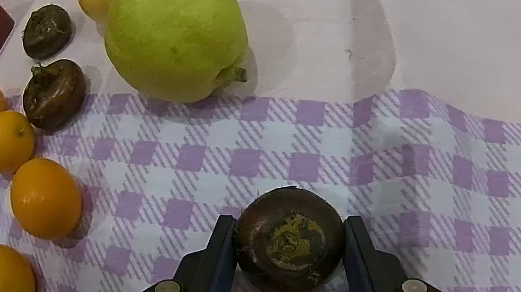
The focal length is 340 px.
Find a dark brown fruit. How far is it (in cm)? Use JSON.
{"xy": [289, 238], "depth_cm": 10.4}
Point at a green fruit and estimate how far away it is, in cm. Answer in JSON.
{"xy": [175, 31], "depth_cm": 11.1}
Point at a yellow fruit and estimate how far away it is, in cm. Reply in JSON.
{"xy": [6, 140], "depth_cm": 13.2}
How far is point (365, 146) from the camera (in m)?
0.137
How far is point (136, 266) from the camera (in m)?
0.128
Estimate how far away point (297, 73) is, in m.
0.160
